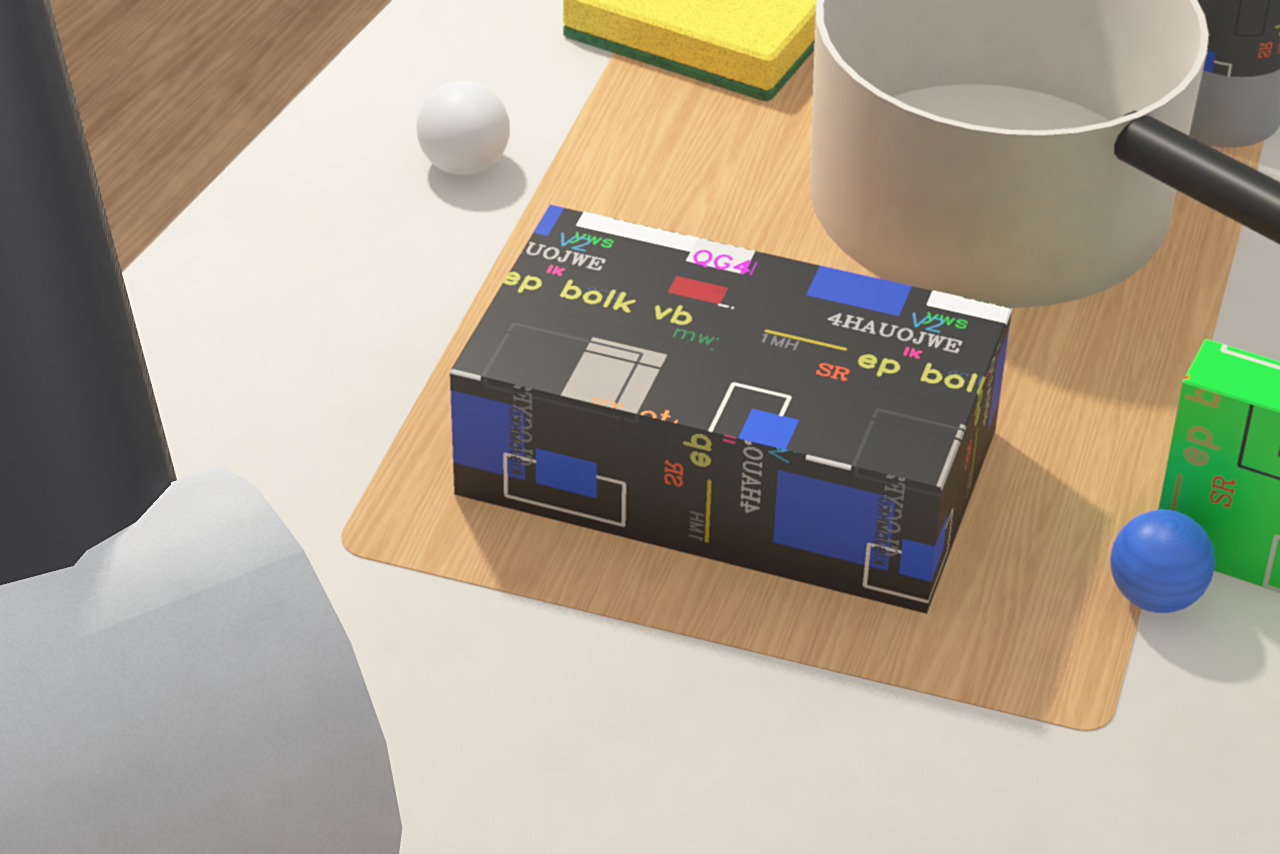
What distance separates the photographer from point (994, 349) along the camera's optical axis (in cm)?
112.5

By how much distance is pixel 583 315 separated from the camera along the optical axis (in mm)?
1136

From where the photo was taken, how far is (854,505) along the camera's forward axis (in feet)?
3.562

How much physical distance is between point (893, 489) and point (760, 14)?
1.212ft

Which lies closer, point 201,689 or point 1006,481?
point 201,689

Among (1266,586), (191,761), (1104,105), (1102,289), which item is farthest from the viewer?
(1104,105)

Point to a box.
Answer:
[730,405]

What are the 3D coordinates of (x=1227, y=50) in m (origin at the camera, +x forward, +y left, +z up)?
(1.304, -0.267, 0.171)

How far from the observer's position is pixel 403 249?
4.181 ft

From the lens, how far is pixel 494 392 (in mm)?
1111

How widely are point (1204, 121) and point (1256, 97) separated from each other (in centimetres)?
2.6

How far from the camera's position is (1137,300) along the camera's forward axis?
1.255 meters

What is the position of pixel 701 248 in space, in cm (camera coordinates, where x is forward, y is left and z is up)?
(116.9, -2.5, 7.3)

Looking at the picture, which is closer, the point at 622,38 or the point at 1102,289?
the point at 1102,289

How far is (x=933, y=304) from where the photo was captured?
3.757 ft

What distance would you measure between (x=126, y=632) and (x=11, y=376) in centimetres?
6.1

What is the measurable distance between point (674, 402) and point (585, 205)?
0.223 metres

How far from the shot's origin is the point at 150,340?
1225 mm
